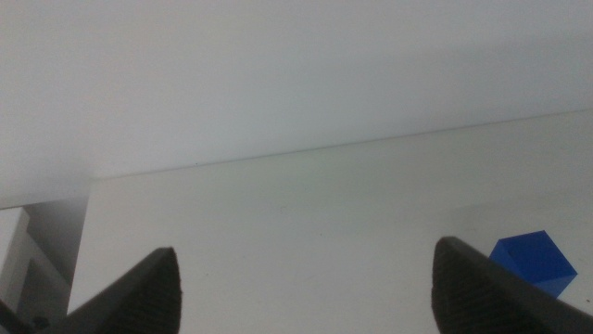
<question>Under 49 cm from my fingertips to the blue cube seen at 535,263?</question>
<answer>yes</answer>
